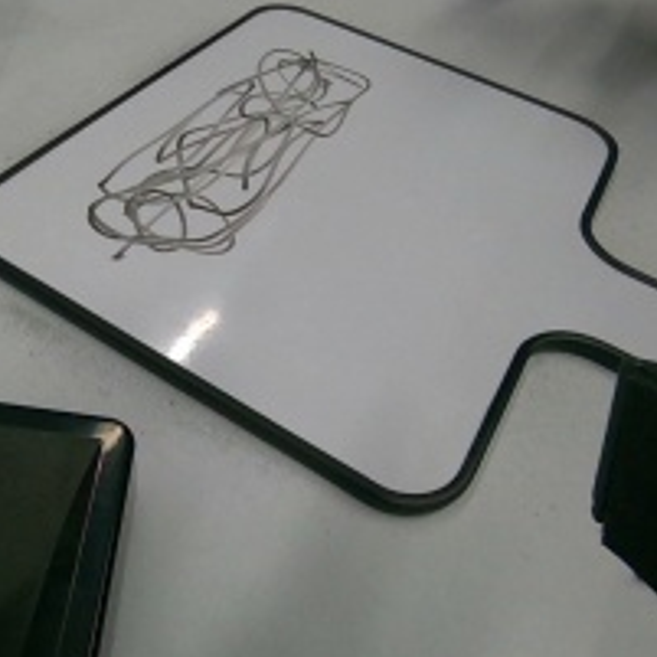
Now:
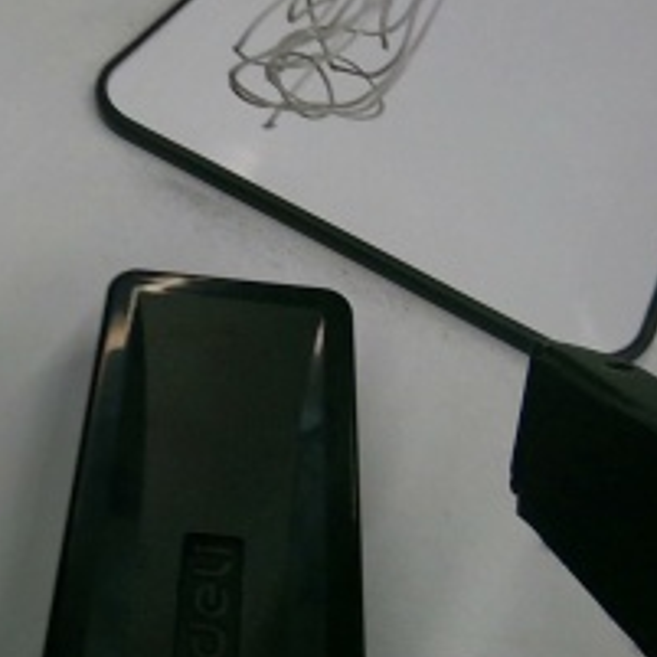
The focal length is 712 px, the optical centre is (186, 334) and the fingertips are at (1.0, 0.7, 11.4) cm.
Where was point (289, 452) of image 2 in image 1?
[33, 587]
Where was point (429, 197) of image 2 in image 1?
[265, 330]
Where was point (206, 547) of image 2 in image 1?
out of view
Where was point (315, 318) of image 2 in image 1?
[93, 448]
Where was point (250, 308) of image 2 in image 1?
[26, 436]
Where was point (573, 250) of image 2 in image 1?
[402, 386]
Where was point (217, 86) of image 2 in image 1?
[75, 219]
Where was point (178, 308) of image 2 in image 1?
out of view
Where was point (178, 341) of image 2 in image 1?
out of view
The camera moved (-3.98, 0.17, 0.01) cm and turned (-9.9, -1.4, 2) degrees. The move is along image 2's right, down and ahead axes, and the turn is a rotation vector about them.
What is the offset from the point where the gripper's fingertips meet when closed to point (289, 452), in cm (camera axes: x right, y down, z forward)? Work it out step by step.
Match in image 1: (33, 587)
Lens distortion: small
With the camera's turn undone = (33, 587) rotated by (9.9, 1.4, -2) degrees = (64, 459)
Disparity in x = 64 − 289 = -225 px
Pixels from centre = 64 − 186 = -122 px
Depth = (focal length × move right − pixels from centre × move ahead) ÷ disparity = (712 × (-3.98) − (-122) × 0.01) ÷ (-225) = (-2833.76 − (-1.22)) ÷ (-225) = -2832.54 ÷ (-225) = 12.6 cm
Right of the camera = (x − centre x) × depth ÷ focal length = (289 − 186) × 12.6 ÷ 712 = 1.8 cm
Down from the camera = (y − centre y) × depth ÷ focal length = (452 − 334) × 12.6 ÷ 712 = 2.1 cm
Offset = (right, down, depth) − fingertips = (1.8, 2.1, 12.6) − (1.0, 0.7, 11.4) = (0.8, 1.4, 1.2) cm
Is that point where the fingertips would close? maybe
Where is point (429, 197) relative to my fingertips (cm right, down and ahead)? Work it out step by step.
Match in image 1: (265, 330)
Lens distortion: small
With the camera's turn undone = (265, 330) rotated by (9.9, 1.4, -2) degrees = (282, 202)
Disparity in x = 282 − 429 = -147 px
Pixels from centre = 282 − 186 = 96 px
Depth = (focal length × move right − pixels from centre × move ahead) ÷ disparity = (712 × (-3.98) − 96 × 0.01) ÷ (-147) = (-2833.76 − 0.96) ÷ (-147) = -2834.72 ÷ (-147) = 19.3 cm
Right of the camera = (x − centre x) × depth ÷ focal length = (429 − 186) × 19.3 ÷ 712 = 6.6 cm
Down from the camera = (y − centre y) × depth ÷ focal length = (197 − 334) × 19.3 ÷ 712 = -3.7 cm
Offset = (right, down, depth) − fingertips = (6.6, -3.7, 19.3) − (1.0, 0.7, 11.4) = (5.6, -4.4, 7.9) cm
Is that point where the fingertips would close? no
